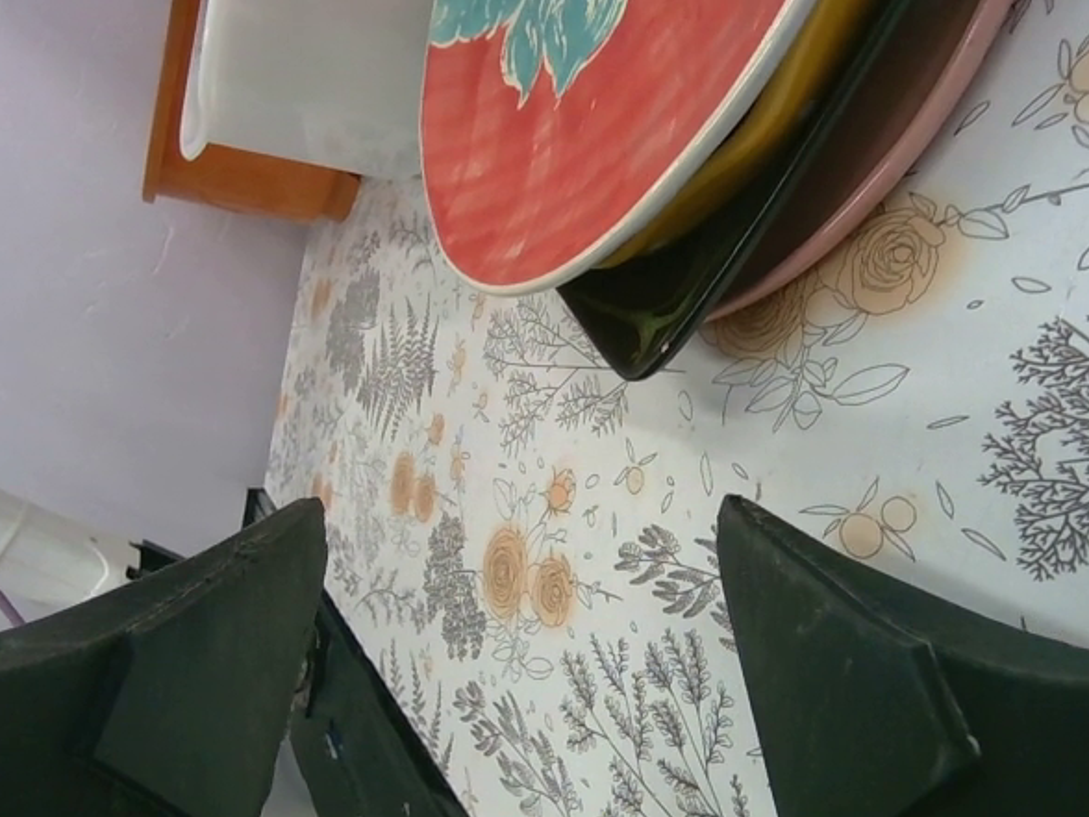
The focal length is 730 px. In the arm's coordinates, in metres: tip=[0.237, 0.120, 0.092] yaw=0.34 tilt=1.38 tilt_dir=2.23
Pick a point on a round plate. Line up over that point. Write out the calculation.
Round plate: pixel (584, 86)
Going straight down, the gripper lands at: (795, 544)
Gap right in the picture ≈ -0.014 m
Gap up in the picture ≈ 0.135 m
Picture right, in the arm's axes = (cos(yaw), sin(yaw)) = (cos(0.34), sin(0.34)) = (0.943, 0.333)
Picture up, in the arm's axes = (-sin(yaw), cos(yaw)) = (-0.333, 0.943)
Move = gap right × picture right + gap up × picture up = -0.014 × (0.943, 0.333) + 0.135 × (-0.333, 0.943) = (-0.058, 0.123) m
New position = tip + move = (0.237, 0.120) + (-0.058, 0.123) = (0.179, 0.243) m
Distance to move = √((-0.058)² + 0.123²) = 0.136 m
Lined up already (within 0.02 m)? 0.136 ≥ 0.02, so no
